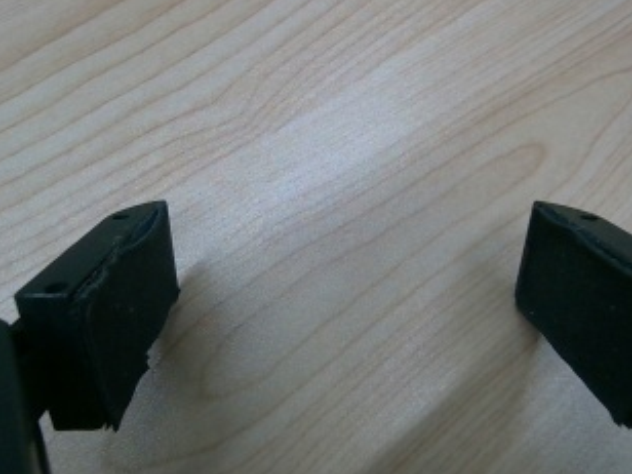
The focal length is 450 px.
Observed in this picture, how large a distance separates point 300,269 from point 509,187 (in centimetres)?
5.8

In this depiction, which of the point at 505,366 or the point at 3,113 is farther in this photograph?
the point at 3,113

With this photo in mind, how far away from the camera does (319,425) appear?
91mm

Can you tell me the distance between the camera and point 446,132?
0.12 meters

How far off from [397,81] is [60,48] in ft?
0.33

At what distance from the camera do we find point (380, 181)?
4.46 inches

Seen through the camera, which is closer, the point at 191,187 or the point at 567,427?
the point at 567,427

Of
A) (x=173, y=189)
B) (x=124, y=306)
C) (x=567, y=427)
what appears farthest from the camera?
(x=173, y=189)

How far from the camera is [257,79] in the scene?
12.6cm

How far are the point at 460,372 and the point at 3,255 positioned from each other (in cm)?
10.8

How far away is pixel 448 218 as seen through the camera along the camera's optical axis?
0.11 meters

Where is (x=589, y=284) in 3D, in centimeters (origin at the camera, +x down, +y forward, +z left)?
(0.7, 6.9, -4.2)

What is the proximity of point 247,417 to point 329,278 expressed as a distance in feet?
0.11

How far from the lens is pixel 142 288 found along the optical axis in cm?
7.7

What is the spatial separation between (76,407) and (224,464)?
0.04 metres

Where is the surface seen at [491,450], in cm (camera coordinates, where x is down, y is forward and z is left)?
(4.3, 8.9, -3.5)

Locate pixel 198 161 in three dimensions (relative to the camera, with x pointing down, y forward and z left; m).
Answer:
(-0.020, 0.115, 0.030)

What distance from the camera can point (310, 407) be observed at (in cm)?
9.2

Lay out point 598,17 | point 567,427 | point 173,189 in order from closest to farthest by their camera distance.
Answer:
point 567,427
point 173,189
point 598,17

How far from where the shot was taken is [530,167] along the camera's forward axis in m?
0.12

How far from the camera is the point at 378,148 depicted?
11.7 cm

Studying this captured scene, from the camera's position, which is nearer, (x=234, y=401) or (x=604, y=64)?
(x=234, y=401)

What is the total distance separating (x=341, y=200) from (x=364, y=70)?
4.3 cm
